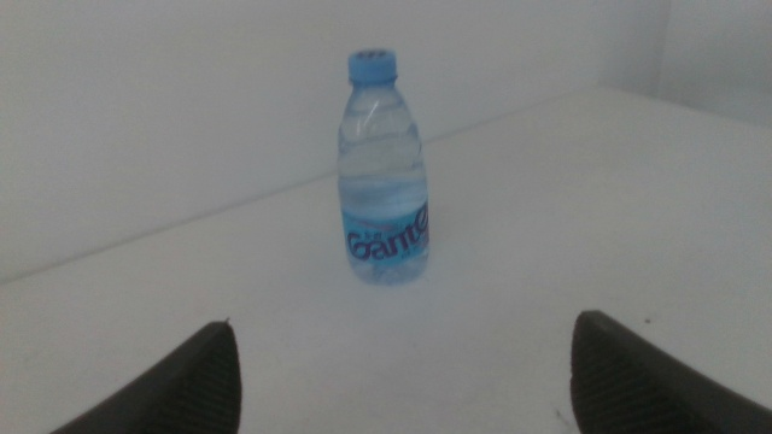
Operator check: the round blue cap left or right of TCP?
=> left
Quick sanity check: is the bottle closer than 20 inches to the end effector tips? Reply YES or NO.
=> YES
